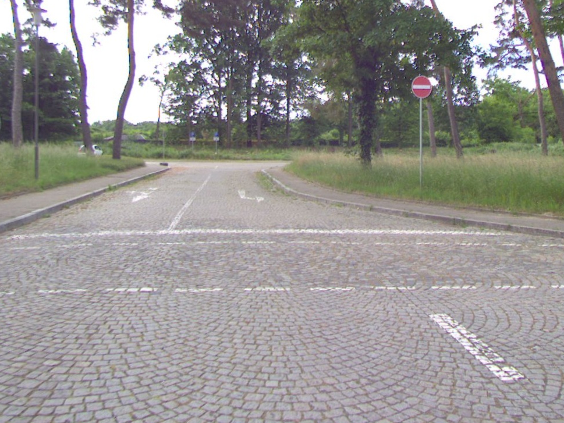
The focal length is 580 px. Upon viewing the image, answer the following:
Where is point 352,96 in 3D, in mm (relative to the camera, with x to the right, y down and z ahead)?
(2619, -4067, 20967)

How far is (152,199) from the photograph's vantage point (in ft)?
51.9

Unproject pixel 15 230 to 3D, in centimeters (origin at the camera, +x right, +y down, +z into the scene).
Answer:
(-486, 32, 1079)

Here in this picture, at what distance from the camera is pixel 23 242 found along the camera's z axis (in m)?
9.45

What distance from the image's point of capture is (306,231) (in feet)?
33.9

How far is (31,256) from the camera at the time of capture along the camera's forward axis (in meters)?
8.06

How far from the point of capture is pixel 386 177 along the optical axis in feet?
59.5

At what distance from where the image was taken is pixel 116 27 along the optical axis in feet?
135

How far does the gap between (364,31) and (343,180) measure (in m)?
4.84

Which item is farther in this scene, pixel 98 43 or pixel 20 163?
pixel 98 43

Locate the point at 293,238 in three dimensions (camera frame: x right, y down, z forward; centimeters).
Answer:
(20, 41, 949)

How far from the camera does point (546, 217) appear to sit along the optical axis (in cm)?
1190

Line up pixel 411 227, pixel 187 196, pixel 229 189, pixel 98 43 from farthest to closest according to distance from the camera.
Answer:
pixel 98 43 > pixel 229 189 > pixel 187 196 > pixel 411 227

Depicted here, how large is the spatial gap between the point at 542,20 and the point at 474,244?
16698 mm

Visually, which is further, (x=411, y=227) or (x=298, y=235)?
(x=411, y=227)

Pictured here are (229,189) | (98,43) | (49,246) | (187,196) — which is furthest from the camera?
(98,43)

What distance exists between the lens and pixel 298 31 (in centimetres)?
2041

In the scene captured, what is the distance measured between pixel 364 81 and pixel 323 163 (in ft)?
23.3

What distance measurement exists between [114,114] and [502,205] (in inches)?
1083

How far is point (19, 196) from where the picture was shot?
15.5 meters

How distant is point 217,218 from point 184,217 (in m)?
0.70

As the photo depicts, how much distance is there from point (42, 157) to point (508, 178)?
17050 millimetres

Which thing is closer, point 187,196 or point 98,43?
point 187,196
